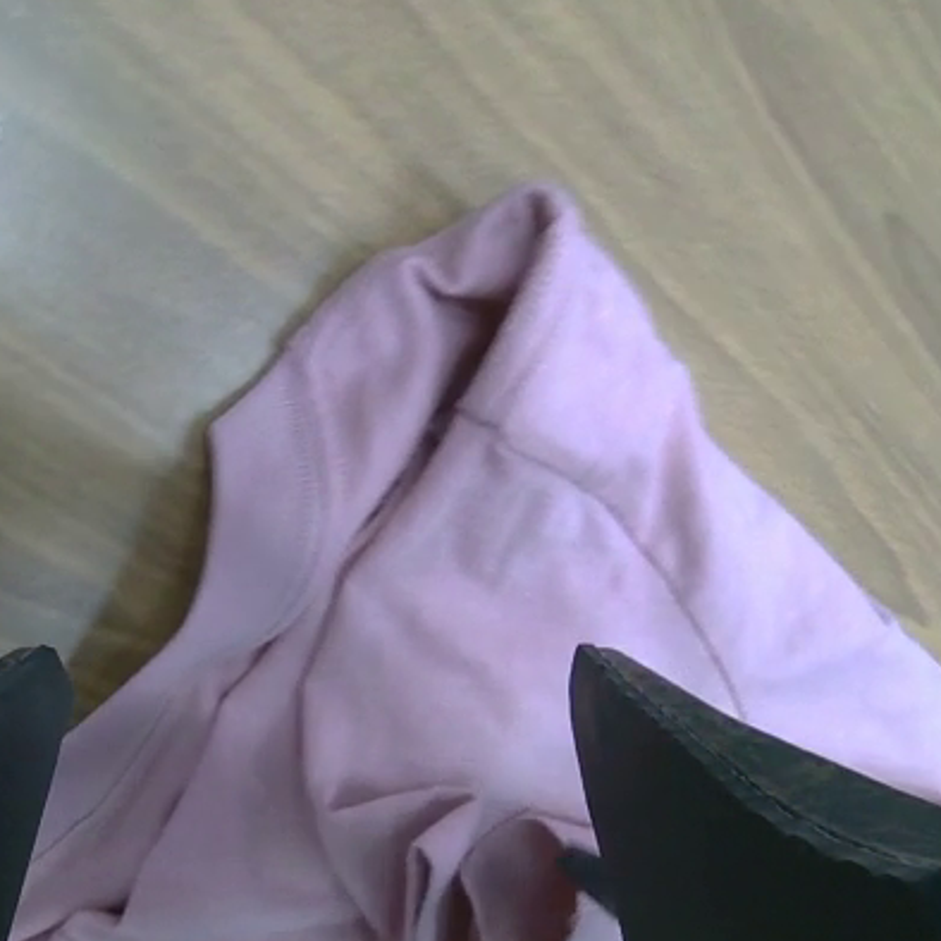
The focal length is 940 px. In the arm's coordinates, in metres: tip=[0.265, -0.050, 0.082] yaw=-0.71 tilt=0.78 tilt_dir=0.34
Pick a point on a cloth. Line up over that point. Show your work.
Cloth: at (302, 911)
Where the gripper would land: (200, 582)
Error right in the picture ≈ 0.027 m
Error up in the picture ≈ -0.097 m
Picture right, in the arm's axes = (cos(yaw), sin(yaw)) = (cos(-0.71), sin(-0.71)) = (0.758, -0.652)
Picture up, in the arm's axes = (-sin(yaw), cos(yaw)) = (0.652, 0.758)
Move = error right · picture right + error up · picture up = 0.027 · (0.758, -0.652) + (-0.097) · (0.652, 0.758) = (-0.043, -0.091) m
New position = tip + move = (0.265, -0.050) + (-0.043, -0.091) = (0.222, -0.141) m
Distance to move = √((-0.043)² + (-0.091)²) = 0.101 m
Lined up before the move (within 0.02 m)? 0.101 ≥ 0.02, so no
